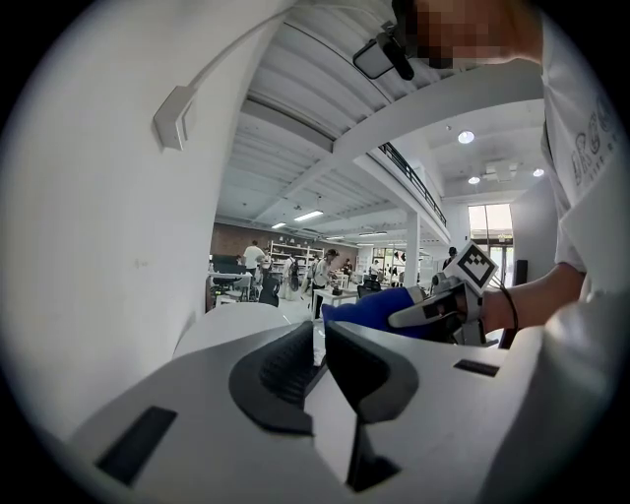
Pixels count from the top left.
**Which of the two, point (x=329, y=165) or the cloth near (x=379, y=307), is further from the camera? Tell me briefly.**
That's point (x=329, y=165).

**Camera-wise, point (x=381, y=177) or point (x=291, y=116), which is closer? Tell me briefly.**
It's point (x=291, y=116).

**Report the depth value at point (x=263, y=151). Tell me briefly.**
Depth: 1.87 m.

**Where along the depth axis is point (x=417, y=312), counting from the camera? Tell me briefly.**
The depth is 0.18 m.

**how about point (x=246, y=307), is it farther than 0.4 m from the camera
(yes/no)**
yes

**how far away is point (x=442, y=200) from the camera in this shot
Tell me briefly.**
Somewhere near 5.02 m.

